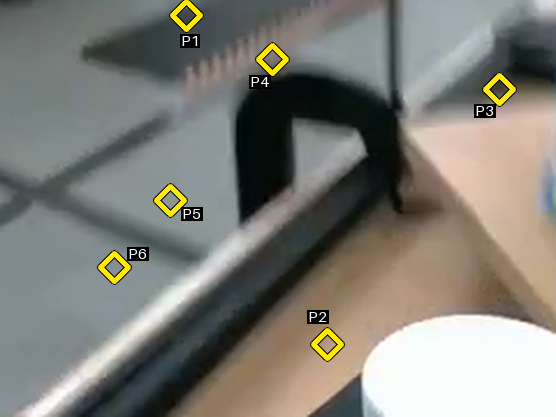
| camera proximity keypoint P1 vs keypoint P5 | Keypoint P5. |
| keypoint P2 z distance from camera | 0.3 m. |
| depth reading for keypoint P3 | 0.5 m. |
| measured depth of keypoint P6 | 1.7 m. |
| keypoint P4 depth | 2.6 m. |
